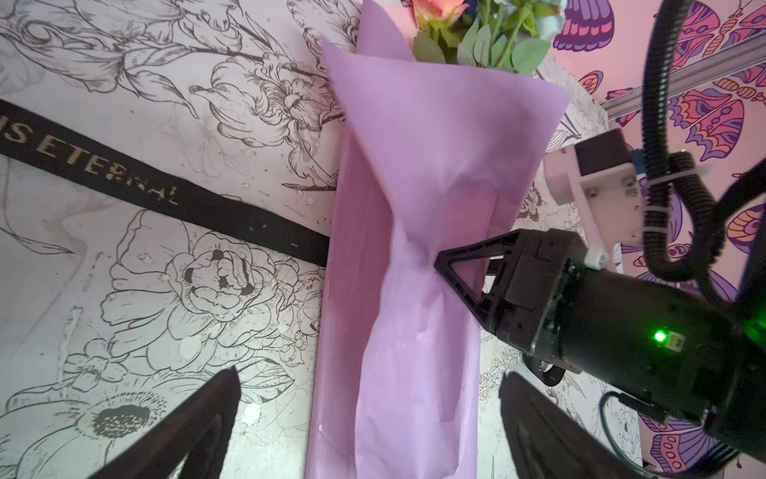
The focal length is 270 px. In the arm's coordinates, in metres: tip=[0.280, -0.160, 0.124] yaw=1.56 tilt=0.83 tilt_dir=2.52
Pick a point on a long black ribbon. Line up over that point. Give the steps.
Long black ribbon: pixel (52, 148)
Going straight down, the gripper lands at: (277, 339)
Gap right in the image ~ -0.123 m
Gap up in the image ~ 0.102 m
Image right, in the arm's axes = (cos(yaw), sin(yaw)) = (cos(1.56), sin(1.56)) = (0.011, 1.000)
Image up, in the arm's axes = (-sin(yaw), cos(yaw)) = (-1.000, 0.011)
Move = gap right * image right + gap up * image up = -0.123 * (0.011, 1.000) + 0.102 * (-1.000, 0.011) = (-0.103, -0.122) m
New position = tip + move = (0.280, -0.160) + (-0.103, -0.122) = (0.177, -0.282) m
Distance to move = sqrt((-0.103)**2 + (-0.122)**2) = 0.160 m
Already lined up (within 0.02 m)? 0.160 >= 0.02, so no
